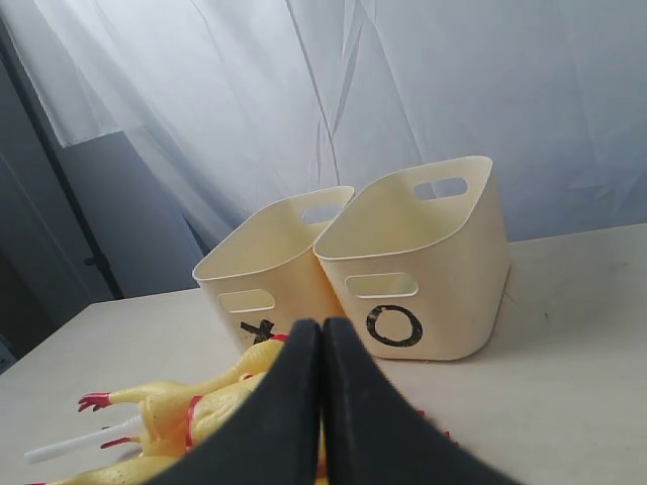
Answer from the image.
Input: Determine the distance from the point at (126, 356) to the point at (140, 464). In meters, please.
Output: Approximately 0.443 m
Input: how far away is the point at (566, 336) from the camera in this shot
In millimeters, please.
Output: Approximately 502 mm
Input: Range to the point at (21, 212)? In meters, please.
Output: Approximately 1.337 m
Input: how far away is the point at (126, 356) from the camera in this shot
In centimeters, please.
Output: Approximately 84.2 cm
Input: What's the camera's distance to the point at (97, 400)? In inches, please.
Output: Approximately 21.3 in
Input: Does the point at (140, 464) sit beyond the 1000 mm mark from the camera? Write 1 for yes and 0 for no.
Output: 0
